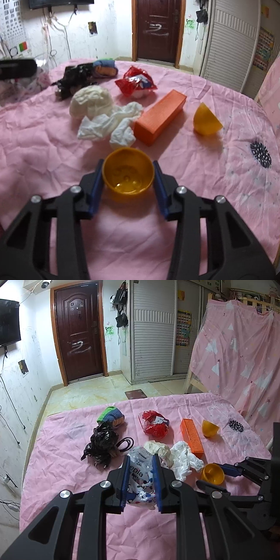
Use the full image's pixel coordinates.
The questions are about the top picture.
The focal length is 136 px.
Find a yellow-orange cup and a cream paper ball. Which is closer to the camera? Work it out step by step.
Yellow-orange cup: at (128, 176), depth ≈ 11.1 cm
Cream paper ball: at (90, 102), depth ≈ 14.7 cm
Depths: 11.1 < 14.7
Answer: yellow-orange cup
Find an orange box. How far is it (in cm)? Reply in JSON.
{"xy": [159, 116], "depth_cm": 14.3}
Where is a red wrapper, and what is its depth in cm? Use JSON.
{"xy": [137, 81], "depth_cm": 18.7}
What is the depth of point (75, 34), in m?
1.155
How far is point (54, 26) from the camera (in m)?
0.838
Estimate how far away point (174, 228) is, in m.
0.084
